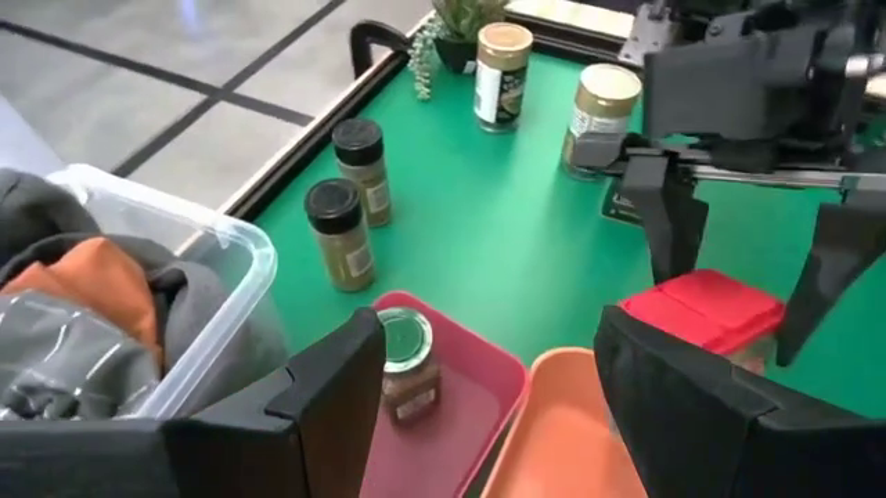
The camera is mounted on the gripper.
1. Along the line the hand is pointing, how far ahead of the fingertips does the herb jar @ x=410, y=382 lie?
13.9 centimetres or so.
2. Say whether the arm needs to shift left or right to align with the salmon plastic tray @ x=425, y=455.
Going by the photo, left.
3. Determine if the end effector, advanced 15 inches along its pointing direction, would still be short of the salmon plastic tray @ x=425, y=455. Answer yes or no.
no
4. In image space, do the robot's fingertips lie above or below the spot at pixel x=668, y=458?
The robot's fingertips appear above the spot at pixel x=668, y=458 in the picture.
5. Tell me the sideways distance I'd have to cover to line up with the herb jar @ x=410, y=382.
Something like 3.4 centimetres to the left.
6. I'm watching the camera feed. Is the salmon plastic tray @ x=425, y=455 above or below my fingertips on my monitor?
In the image, the salmon plastic tray @ x=425, y=455 is below the fingertips.
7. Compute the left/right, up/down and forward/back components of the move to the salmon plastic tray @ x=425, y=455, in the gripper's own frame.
You'd move 2.7 centimetres to the left, 20.1 centimetres down and 16.5 centimetres forward.
